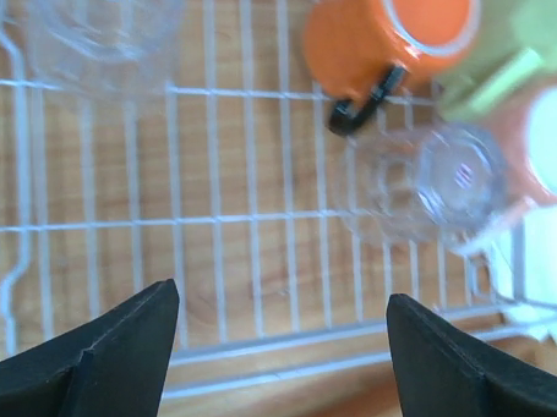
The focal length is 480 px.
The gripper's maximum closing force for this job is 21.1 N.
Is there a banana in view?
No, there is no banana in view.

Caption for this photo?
Gripper above cups on a wire rack

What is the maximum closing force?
The maximum closing force is 21.1 N.

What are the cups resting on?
They are on a wire rack with a wood-toned surface beneath it.

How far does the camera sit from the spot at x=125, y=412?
It's 10.2 centimetres away.

